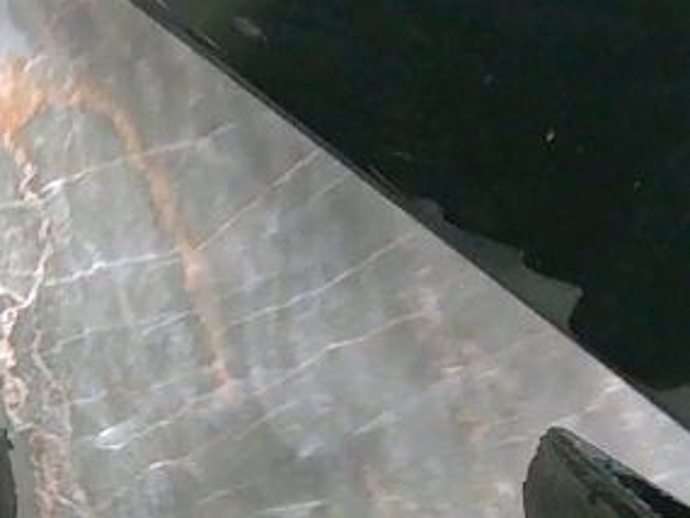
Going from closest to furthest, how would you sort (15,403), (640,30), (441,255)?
1. (640,30)
2. (15,403)
3. (441,255)

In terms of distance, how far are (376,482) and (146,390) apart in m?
0.057

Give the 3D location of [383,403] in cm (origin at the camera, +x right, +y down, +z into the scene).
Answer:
(0.8, 3.1, 22.4)

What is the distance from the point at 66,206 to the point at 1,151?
0.015 m

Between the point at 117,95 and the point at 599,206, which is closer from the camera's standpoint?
the point at 599,206

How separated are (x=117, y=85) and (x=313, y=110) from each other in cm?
6.6

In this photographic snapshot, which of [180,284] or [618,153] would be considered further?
[180,284]

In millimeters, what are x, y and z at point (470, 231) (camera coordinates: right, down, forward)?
(17, -4, 143)

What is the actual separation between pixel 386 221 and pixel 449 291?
0.022 metres

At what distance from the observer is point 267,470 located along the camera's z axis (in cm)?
21.4

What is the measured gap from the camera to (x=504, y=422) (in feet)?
0.783

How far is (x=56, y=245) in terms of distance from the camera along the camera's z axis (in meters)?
0.189

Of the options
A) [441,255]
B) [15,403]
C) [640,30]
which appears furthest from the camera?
[441,255]

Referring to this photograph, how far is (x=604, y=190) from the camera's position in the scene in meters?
0.136

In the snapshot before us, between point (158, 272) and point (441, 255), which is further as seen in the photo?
point (441, 255)

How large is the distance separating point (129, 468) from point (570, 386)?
0.344ft

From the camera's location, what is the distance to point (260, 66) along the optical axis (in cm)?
13.6

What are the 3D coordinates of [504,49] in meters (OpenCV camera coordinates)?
(0.019, -0.025, 0.130)

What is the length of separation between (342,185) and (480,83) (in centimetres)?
8.3

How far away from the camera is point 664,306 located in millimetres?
142

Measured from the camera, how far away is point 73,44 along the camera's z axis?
18.6cm

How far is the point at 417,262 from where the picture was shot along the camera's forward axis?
22.3 centimetres

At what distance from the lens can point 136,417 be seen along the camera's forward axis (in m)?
0.200
